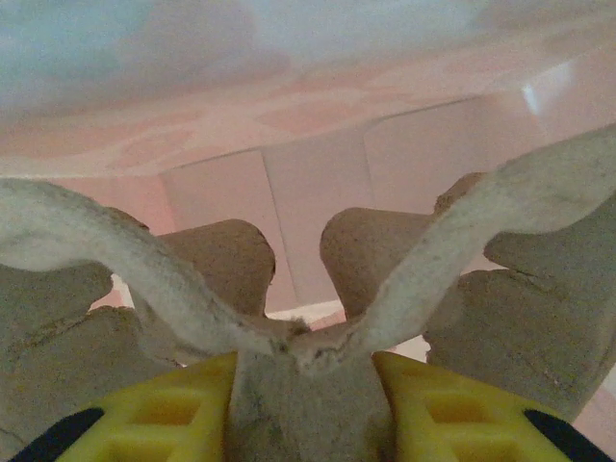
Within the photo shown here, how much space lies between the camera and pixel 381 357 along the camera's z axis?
83 millimetres

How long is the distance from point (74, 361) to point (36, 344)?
1.1 centimetres

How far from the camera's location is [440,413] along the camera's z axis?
70 mm

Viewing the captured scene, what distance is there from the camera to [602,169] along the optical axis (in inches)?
2.62

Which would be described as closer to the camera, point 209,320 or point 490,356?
point 209,320

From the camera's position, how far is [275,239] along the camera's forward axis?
25.7 cm

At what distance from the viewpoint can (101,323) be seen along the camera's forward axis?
0.343 ft

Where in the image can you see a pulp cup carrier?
(290, 337)

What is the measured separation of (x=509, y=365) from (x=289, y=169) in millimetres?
181

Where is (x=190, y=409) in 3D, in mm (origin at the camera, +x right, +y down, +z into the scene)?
(-23, 35, 72)

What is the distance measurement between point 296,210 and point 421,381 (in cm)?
18.8

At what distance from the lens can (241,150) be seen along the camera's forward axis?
252 millimetres

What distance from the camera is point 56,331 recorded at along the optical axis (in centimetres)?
9.9

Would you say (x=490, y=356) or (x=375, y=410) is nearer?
(x=375, y=410)

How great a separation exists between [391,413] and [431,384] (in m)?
0.01

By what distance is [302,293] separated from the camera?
258 millimetres

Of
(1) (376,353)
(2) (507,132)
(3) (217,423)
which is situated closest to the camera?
(3) (217,423)

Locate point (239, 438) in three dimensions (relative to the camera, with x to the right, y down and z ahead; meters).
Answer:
(-0.012, 0.035, 0.063)
